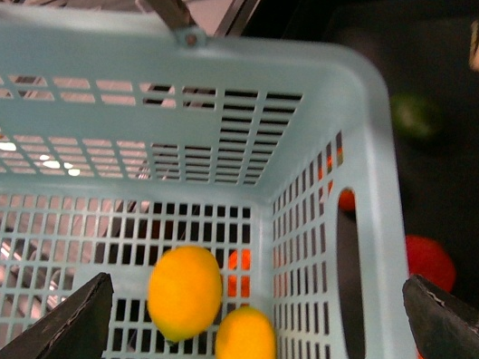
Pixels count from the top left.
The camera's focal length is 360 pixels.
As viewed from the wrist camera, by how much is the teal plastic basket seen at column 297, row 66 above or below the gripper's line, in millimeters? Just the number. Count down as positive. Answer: -35
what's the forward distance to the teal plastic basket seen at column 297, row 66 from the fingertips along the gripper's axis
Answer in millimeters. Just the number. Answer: 150
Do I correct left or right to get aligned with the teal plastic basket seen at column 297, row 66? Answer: right
